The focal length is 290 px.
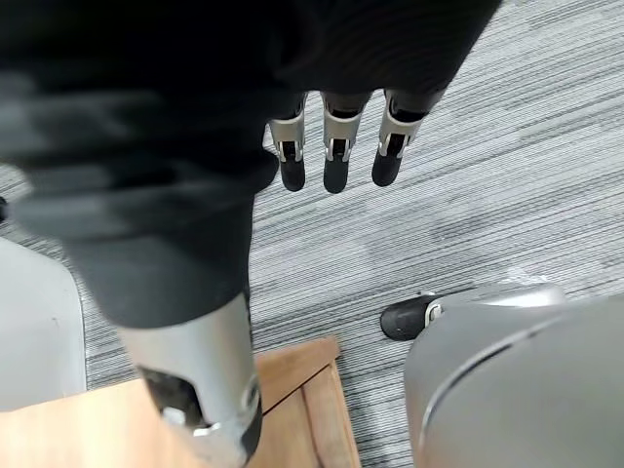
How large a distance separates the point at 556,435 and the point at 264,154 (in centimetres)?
12.8

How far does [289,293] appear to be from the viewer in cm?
67.0

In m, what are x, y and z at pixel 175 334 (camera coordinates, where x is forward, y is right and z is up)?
(0.060, -0.026, -0.018)

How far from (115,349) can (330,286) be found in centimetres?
57.6

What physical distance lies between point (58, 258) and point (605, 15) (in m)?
1.496

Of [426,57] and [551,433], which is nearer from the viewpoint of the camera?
[426,57]

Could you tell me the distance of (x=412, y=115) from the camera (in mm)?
123

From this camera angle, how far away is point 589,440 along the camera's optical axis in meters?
0.088

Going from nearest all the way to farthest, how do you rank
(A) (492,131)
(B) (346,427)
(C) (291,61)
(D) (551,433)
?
(C) (291,61)
(D) (551,433)
(B) (346,427)
(A) (492,131)

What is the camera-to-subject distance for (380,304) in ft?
2.036

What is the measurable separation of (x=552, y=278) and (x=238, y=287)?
2.304ft

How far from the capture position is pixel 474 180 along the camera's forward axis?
624mm

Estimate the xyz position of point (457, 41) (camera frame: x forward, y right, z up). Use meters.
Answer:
(0.061, 0.032, 0.042)

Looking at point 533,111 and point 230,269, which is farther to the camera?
point 533,111

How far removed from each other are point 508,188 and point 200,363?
715 mm

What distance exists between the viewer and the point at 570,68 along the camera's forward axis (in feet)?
2.029

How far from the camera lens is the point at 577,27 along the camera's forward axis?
62.6cm

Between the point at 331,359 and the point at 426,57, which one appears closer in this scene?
the point at 426,57

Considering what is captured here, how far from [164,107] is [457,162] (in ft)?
2.323

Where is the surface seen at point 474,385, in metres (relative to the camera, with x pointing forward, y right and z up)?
(0.142, 0.082, -0.068)

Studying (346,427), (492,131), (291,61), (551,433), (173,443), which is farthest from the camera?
(492,131)

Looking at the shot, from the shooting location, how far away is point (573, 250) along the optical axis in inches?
22.20

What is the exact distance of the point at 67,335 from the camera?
0.756 m
